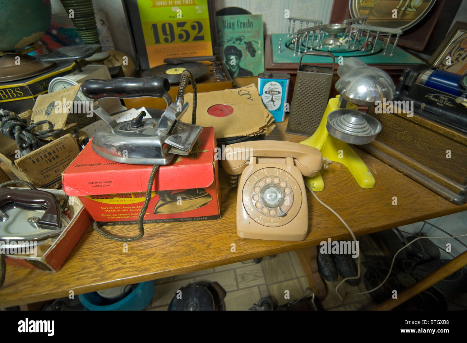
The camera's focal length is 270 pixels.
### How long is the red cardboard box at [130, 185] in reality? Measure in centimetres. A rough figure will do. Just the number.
27

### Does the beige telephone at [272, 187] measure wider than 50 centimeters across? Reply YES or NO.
NO.

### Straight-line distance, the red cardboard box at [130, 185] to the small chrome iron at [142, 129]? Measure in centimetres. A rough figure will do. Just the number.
10

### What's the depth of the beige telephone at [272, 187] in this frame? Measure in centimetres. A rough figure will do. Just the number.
53

